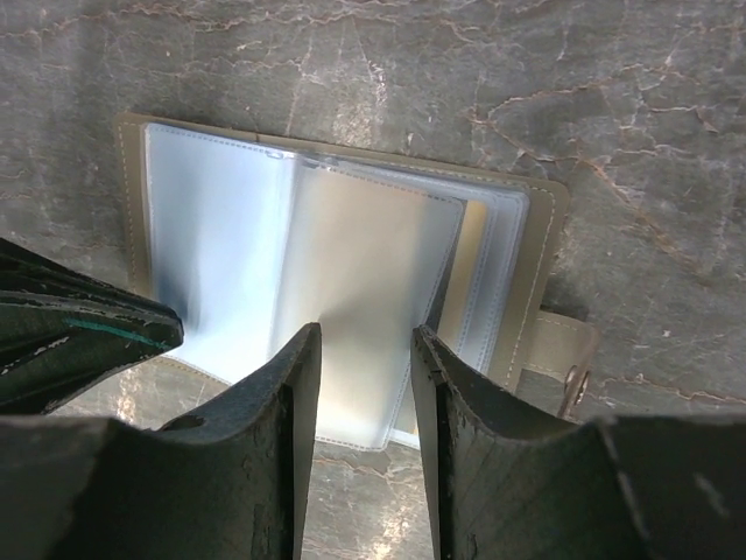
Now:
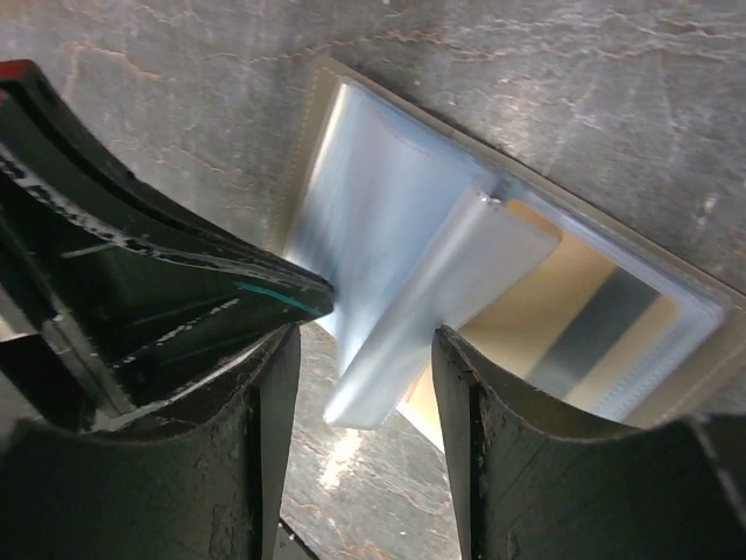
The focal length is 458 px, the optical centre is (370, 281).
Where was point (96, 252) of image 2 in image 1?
out of view
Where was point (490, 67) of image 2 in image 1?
[227, 35]
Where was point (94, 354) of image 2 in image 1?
out of view
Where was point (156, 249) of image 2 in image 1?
moved
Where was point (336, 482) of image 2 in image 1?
hidden
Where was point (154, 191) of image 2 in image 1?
moved
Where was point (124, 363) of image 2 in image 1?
moved
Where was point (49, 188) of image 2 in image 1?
out of view
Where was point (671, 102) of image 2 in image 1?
[368, 57]
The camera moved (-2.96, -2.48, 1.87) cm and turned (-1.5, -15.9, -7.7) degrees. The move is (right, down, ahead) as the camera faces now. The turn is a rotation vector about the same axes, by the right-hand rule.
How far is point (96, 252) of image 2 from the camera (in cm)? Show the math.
In image 1: out of view, so can't triangulate
Depth by eye ≈ 12.7 cm
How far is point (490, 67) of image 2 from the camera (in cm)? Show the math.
In image 1: (227, 35)
Lens distortion: small
Without the rotation = (227, 35) rotated by (1.5, 15.9, 7.7) degrees = (391, 20)
Disparity in x = 391 − 490 = -99 px
Pixels from centre = 391 − 370 = 21 px
Depth = (focal length × move right − pixels from centre × move ahead) / disparity = (458 × (-2.96) − 21 × 1.87) / (-99) = (-1355.68 − 39.27) / (-99) = -1394.95 / (-99) = 14.1 cm
